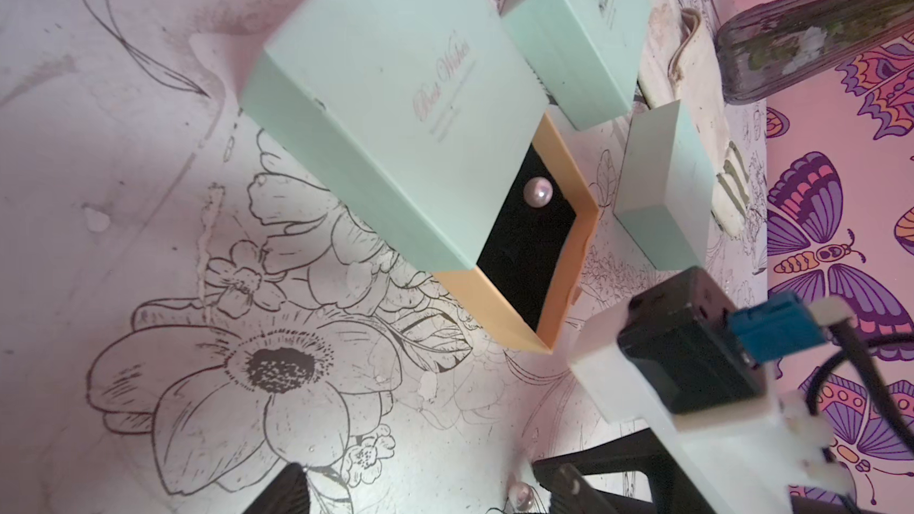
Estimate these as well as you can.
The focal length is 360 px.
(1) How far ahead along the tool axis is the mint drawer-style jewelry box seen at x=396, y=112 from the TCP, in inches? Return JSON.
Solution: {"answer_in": 2.6}
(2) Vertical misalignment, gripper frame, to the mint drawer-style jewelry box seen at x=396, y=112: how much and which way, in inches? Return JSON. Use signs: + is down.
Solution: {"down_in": -3.2}
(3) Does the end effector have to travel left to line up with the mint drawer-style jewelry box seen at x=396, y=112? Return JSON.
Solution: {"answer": true}
